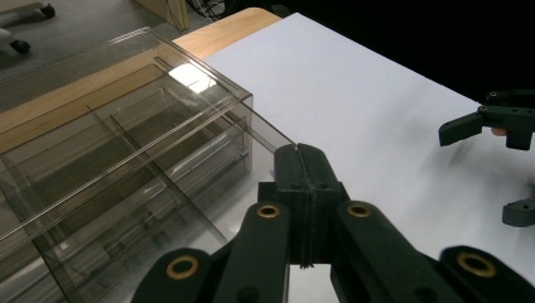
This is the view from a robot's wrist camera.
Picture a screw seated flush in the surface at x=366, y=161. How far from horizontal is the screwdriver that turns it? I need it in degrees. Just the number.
90

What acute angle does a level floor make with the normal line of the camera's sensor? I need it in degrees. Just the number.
52

